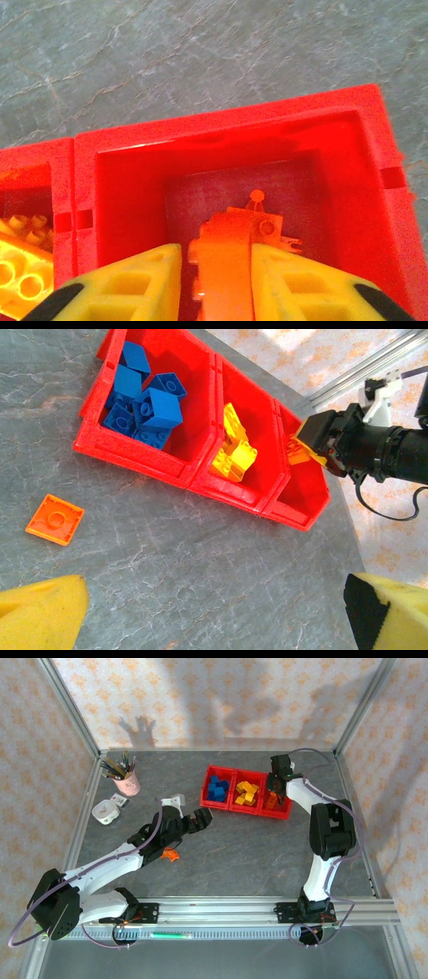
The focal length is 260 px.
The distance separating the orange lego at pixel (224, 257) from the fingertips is 0.1 in.
